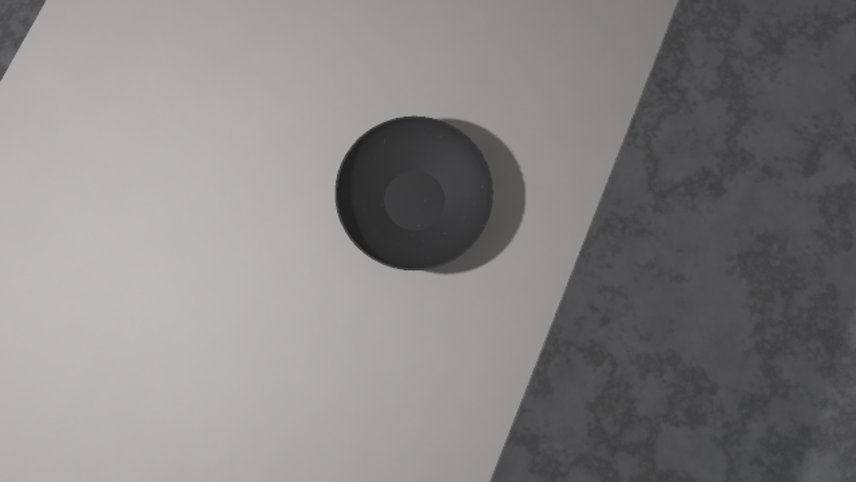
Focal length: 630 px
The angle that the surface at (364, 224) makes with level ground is 36°.
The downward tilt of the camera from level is 81°.
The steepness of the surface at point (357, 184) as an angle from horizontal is 37°.
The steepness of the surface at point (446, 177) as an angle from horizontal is 28°.
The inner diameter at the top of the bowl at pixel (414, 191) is 14.0cm.
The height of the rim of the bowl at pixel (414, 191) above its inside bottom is 3.5cm.
